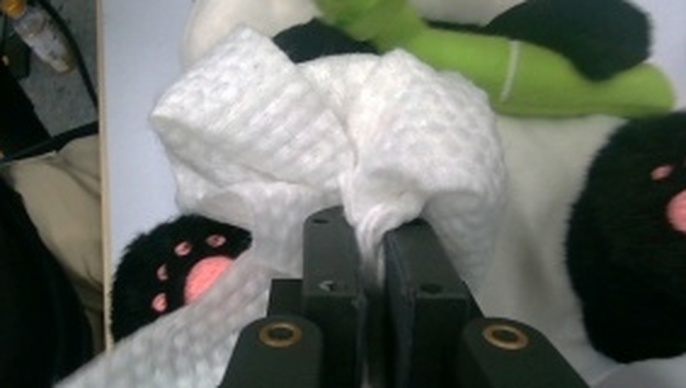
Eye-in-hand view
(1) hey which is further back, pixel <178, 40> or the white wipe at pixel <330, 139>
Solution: Probably pixel <178, 40>.
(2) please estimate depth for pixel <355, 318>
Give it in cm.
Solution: 7.5 cm, roughly.
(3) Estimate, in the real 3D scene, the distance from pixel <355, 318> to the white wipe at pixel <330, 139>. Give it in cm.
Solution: 4.1 cm
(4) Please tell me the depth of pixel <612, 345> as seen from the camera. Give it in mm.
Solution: Maybe 108 mm.
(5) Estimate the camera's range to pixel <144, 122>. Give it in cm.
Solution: Approximately 28.1 cm.
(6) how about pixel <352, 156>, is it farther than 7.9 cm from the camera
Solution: Yes
